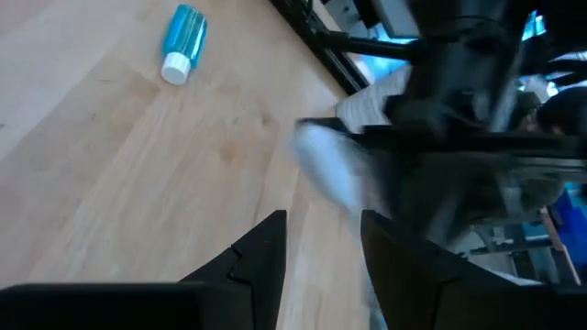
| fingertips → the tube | 25.1 centimeters |
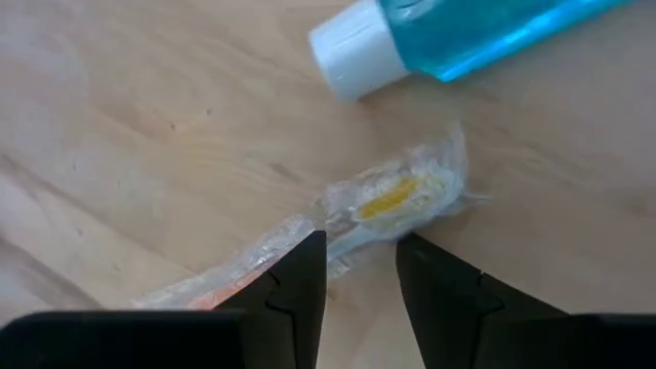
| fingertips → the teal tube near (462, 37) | 6.6 centimeters |
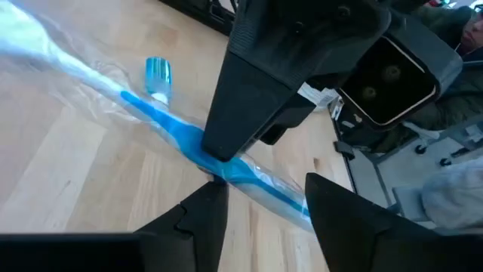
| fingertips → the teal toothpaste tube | 27.7 centimeters |
